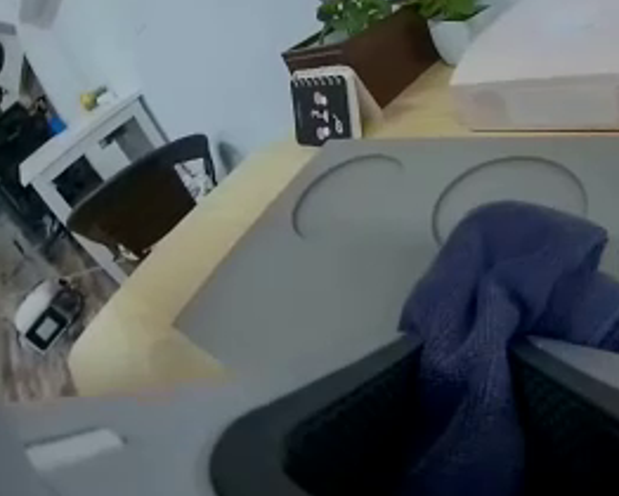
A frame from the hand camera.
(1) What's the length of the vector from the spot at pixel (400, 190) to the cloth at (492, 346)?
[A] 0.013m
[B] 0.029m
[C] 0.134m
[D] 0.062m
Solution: [C] 0.134m
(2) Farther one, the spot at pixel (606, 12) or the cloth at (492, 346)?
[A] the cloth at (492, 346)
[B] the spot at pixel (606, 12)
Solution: [B] the spot at pixel (606, 12)
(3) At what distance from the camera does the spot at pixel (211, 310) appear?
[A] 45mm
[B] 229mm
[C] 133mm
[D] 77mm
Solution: [B] 229mm
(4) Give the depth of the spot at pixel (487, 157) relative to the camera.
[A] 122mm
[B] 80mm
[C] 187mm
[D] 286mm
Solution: [C] 187mm
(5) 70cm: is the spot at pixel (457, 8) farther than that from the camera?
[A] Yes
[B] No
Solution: [B] No
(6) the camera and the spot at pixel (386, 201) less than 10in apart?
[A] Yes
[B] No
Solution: [A] Yes
